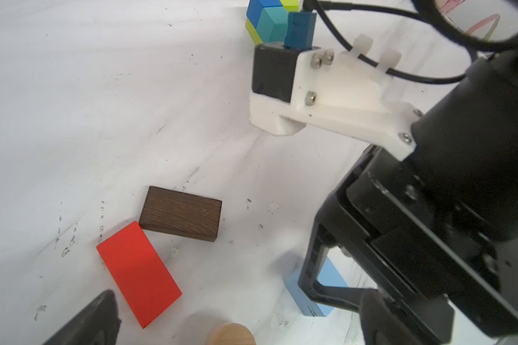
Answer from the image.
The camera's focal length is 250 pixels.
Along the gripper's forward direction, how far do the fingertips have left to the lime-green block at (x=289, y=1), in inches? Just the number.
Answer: 12.2
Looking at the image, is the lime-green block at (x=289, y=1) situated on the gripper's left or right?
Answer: right
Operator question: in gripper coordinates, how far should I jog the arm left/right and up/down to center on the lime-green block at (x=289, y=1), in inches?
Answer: 2.7 to the right; 4.6 up
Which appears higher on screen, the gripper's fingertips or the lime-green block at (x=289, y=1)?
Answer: the lime-green block at (x=289, y=1)
